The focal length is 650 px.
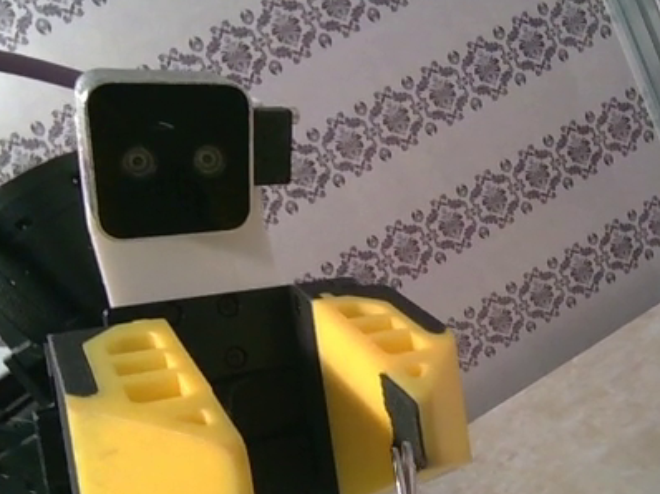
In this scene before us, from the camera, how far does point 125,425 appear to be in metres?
0.12

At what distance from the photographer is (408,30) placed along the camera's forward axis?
0.73 metres

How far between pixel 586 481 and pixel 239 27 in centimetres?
55.9

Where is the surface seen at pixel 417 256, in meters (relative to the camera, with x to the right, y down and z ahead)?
(0.102, 0.011, 0.755)

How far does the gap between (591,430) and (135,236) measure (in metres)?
0.53

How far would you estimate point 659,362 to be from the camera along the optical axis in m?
0.62

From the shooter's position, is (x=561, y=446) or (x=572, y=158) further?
(x=572, y=158)

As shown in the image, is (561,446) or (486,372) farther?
(486,372)

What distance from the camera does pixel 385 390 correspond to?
0.14 m

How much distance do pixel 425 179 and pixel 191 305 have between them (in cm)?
58.8

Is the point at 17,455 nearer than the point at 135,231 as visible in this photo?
No

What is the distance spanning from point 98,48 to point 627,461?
0.64 metres

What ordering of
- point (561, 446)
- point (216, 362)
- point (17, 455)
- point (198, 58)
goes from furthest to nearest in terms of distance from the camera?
point (198, 58), point (561, 446), point (17, 455), point (216, 362)

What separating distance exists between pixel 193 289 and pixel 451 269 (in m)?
0.60

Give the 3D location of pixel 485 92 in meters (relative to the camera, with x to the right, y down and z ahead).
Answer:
(0.177, -0.176, 0.743)

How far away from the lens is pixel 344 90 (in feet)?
2.39

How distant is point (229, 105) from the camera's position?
0.19 meters

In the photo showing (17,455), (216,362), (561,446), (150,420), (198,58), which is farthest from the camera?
(198,58)

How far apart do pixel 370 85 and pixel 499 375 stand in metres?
0.37

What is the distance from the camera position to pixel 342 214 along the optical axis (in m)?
0.74

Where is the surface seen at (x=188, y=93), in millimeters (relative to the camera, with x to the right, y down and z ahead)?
(-37, -40, 182)

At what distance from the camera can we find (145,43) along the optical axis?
0.70m

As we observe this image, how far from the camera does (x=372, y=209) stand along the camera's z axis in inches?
29.31
